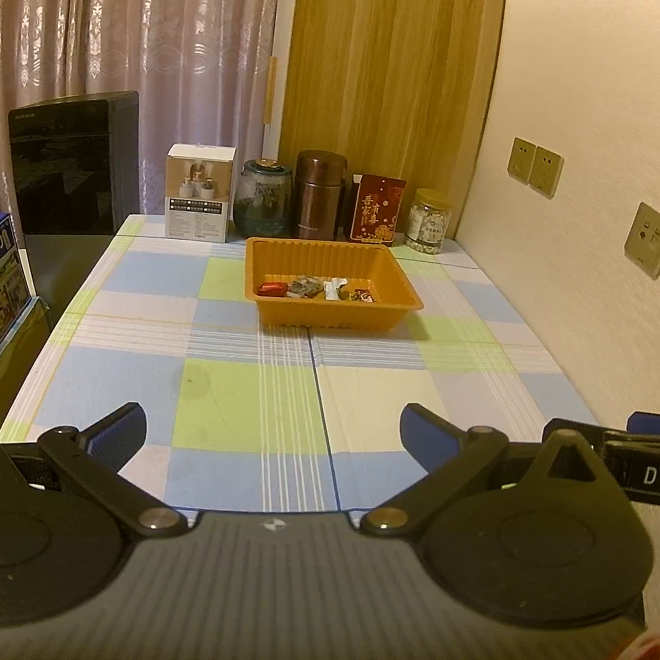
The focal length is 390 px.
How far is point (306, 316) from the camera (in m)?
0.591
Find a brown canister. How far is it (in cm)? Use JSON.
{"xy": [320, 195], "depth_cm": 80.8}
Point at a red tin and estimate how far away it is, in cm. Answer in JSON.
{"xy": [375, 208], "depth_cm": 83.3}
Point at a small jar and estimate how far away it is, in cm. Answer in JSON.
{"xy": [427, 221], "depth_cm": 85.2}
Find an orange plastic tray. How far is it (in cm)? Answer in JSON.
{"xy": [404, 290], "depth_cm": 62.4}
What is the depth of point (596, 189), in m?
0.482
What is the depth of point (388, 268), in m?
0.697
